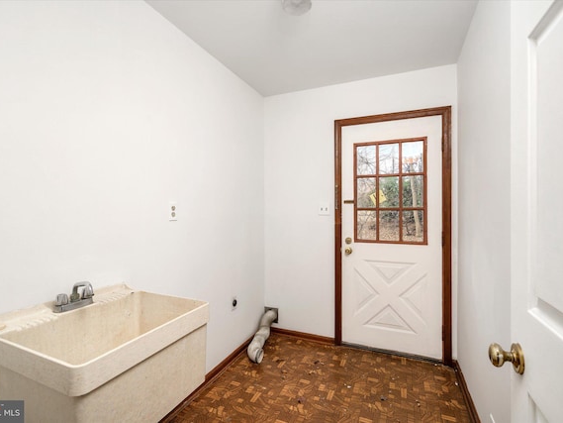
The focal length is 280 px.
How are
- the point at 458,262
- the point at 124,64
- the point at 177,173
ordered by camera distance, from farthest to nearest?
the point at 458,262, the point at 177,173, the point at 124,64

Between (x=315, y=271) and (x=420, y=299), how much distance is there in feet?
3.11

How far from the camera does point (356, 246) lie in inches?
105

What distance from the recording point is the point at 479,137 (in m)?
1.67

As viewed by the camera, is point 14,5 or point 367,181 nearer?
point 14,5

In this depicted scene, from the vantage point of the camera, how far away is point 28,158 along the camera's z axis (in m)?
1.08

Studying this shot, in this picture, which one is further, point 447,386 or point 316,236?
point 316,236

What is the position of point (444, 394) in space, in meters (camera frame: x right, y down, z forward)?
(1.14, 1.28, 1.99)

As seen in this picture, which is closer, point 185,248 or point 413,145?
point 185,248

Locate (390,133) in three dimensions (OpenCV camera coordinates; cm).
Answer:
(98, -71, 255)

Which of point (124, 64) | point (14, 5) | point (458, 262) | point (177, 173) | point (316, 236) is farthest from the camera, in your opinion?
point (316, 236)

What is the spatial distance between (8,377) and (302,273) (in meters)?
2.27

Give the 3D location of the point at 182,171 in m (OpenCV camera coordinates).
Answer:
(-0.68, -0.27, 1.89)

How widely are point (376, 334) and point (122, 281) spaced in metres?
2.20

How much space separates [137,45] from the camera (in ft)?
5.09

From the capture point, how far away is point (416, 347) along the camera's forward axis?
2.48 meters

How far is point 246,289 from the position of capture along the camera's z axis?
2.68m

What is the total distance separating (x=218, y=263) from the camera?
2266mm

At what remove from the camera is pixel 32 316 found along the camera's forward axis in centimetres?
106

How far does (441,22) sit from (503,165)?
3.83 ft

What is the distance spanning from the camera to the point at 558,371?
509 mm

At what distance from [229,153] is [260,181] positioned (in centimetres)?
61

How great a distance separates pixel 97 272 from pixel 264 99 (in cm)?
237
